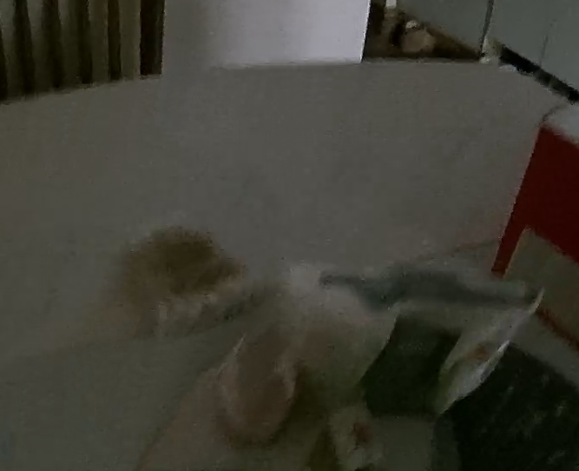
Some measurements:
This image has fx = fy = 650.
Give me the range from the camera to the point at (572, 0).
[1] 42.7 in
[2] 86.4 in
[3] 354.4 in
[4] 175.0 in
2

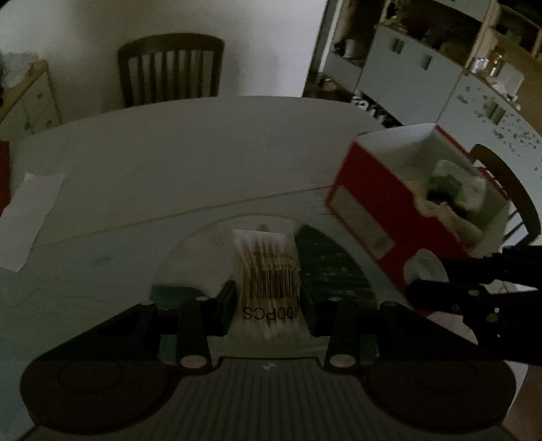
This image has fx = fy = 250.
Give me the range from the camera to the point at (310, 74).
[1] 162.7 in
[2] 396.6 in
[3] 254.0 in
[4] 104.2 in
4

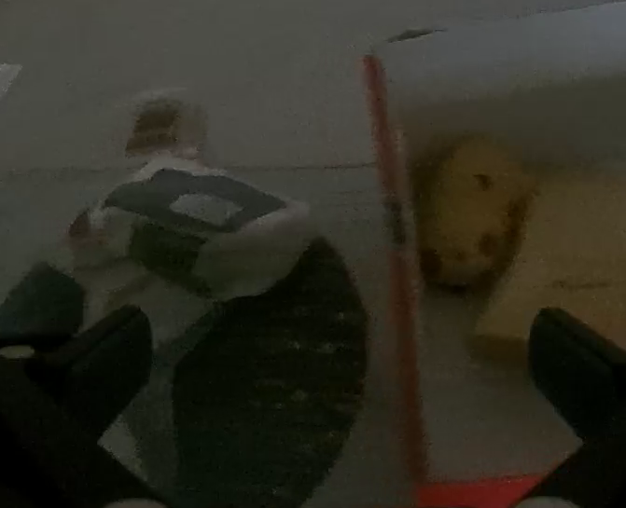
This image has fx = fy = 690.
Give me the range from the camera to the point at (559, 47).
[1] 17.7 in
[2] 12.3 in
2

